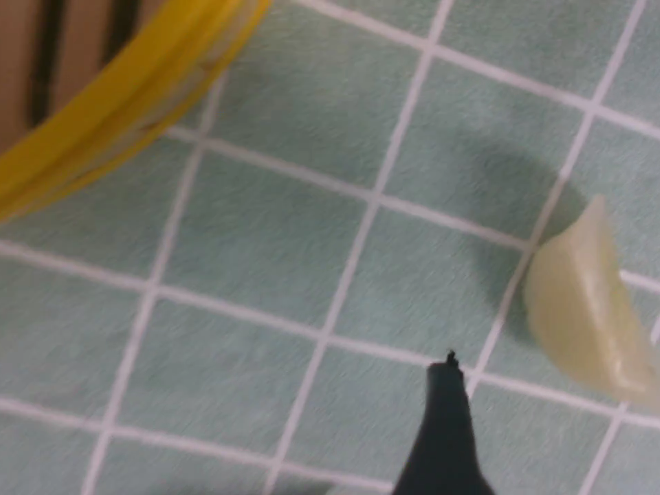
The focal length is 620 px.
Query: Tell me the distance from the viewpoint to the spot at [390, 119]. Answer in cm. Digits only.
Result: 17.0
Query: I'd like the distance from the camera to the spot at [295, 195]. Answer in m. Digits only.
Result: 0.171
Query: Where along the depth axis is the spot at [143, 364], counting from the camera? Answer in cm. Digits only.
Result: 17.5
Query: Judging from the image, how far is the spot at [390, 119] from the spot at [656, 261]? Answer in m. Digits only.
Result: 0.092
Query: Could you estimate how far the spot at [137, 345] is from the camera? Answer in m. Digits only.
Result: 0.174
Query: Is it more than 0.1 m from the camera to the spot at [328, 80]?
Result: yes
